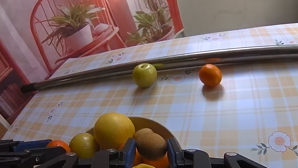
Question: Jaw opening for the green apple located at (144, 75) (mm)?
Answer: about 47 mm

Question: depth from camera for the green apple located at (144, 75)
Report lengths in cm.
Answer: about 34.0 cm

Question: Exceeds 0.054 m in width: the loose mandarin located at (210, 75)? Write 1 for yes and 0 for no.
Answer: 0

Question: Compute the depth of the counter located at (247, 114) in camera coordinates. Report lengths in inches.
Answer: about 9.3 in

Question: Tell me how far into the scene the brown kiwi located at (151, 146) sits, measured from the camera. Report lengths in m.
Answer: about 0.131 m

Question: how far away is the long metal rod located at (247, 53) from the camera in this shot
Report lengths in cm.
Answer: about 29.7 cm

